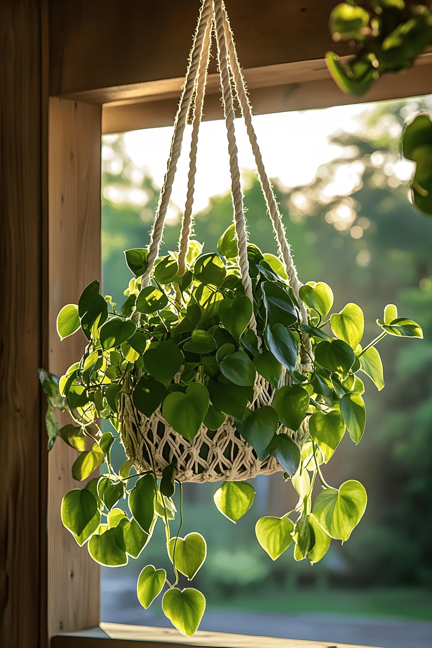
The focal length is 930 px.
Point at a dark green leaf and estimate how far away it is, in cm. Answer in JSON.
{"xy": [186, 409], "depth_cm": 125.6}
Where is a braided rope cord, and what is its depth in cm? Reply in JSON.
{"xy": [194, 149], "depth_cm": 145.9}
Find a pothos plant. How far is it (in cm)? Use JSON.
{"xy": [212, 387], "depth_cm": 129.5}
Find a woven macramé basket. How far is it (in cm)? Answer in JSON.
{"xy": [202, 448], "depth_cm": 133.7}
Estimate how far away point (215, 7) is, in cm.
144.9
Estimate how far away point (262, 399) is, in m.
1.344
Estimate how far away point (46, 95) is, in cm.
193.4
